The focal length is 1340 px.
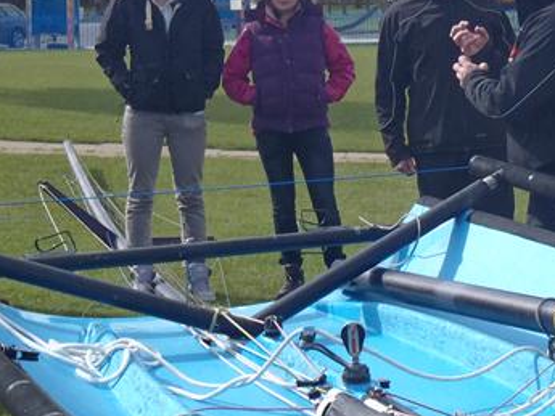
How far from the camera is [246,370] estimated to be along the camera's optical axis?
14.3 feet

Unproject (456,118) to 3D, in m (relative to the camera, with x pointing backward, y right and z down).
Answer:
(-6.11, 0.82, -0.41)

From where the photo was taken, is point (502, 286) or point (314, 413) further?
point (502, 286)

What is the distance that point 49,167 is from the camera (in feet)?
42.5

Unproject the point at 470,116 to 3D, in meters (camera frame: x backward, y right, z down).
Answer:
(-6.12, 0.89, -0.42)

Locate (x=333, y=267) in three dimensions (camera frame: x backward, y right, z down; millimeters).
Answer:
(-4943, 208, 219)

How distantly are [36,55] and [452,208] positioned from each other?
115 ft

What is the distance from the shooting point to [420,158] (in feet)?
20.5

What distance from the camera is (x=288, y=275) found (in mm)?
7221

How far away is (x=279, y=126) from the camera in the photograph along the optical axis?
7.23m

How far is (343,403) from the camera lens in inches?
147

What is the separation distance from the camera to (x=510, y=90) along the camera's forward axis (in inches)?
186

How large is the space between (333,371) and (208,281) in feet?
10.2

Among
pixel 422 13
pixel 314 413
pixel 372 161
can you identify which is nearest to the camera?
pixel 314 413

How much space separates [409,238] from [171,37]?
2.62m

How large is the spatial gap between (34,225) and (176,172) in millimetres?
2682

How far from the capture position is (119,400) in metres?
4.16

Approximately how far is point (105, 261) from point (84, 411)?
3.48 feet

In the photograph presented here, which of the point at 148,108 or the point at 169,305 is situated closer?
the point at 169,305

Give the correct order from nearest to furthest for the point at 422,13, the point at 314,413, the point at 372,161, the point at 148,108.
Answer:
the point at 314,413 < the point at 422,13 < the point at 148,108 < the point at 372,161

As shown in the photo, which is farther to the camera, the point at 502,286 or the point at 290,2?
the point at 290,2

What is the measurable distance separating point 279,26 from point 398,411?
3891mm

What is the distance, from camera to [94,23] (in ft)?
171
